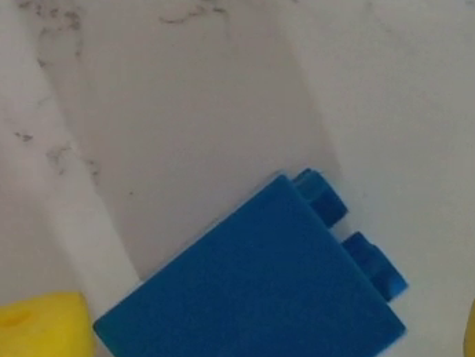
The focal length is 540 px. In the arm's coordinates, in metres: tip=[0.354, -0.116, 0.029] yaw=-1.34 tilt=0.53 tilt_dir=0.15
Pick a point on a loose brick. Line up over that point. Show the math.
Loose brick: pixel (248, 342)
Going straight down, the gripper lands at: (278, 322)
Error right in the picture ≈ -0.005 m
Error up in the picture ≈ 0.001 m
Picture right, in the arm's axes = (cos(yaw), sin(yaw)) = (cos(-1.34), sin(-1.34)) = (0.229, -0.973)
Picture up, in the arm's axes = (-sin(yaw), cos(yaw)) = (0.973, 0.229)
Move = error right · picture right + error up · picture up = -0.005 · (0.229, -0.973) + 0.001 · (0.973, 0.229) = (0.000, 0.005) m
Goal = tip + move = (0.354, -0.116) + (0.000, 0.005) = (0.354, -0.111) m
Distance to move = √(0.000² + 0.005²) = 0.005 m
Already lined up (within 0.02 m)? 0.005 < 0.02, so yes
